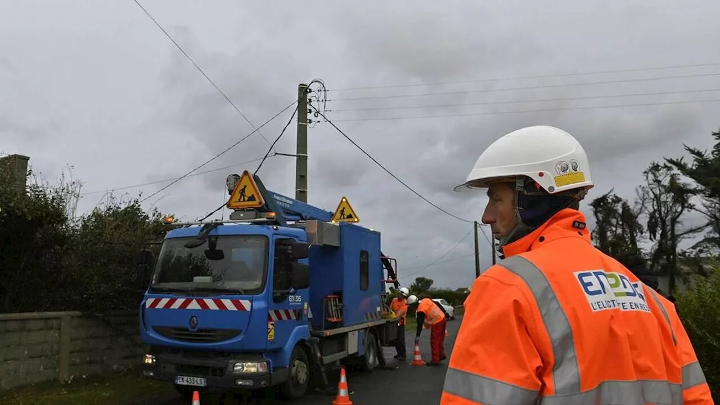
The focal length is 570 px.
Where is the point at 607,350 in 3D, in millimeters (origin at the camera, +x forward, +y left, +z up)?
(1605, -698, -416)

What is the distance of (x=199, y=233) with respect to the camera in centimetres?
839

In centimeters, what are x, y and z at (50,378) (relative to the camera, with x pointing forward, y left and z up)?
(922, 501, -285)

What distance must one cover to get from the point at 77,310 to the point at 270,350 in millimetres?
4346

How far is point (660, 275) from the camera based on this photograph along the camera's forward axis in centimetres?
3412

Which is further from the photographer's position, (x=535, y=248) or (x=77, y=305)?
(x=77, y=305)

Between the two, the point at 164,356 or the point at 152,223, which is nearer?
the point at 164,356

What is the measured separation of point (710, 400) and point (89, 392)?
911 centimetres

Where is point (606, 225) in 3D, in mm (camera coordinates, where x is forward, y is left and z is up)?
(39188, -16952, -1589)

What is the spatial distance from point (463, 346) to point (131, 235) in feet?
36.3

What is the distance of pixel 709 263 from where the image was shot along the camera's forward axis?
6.96 m

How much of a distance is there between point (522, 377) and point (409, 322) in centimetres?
2985

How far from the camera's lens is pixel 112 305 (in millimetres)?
10445

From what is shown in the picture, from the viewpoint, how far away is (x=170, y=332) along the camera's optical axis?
8.01 metres

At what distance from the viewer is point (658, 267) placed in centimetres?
3547

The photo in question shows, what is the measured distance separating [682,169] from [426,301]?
22.7 metres

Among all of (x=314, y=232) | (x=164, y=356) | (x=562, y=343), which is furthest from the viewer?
(x=314, y=232)

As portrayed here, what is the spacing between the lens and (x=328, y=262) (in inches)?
393

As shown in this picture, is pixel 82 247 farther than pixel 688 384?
Yes

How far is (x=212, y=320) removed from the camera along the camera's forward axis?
7730 mm

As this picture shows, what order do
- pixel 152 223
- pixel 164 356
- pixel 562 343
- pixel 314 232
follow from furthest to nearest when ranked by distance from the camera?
pixel 152 223 → pixel 314 232 → pixel 164 356 → pixel 562 343

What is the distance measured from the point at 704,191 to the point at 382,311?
23.3 metres

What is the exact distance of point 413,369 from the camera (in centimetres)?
1277
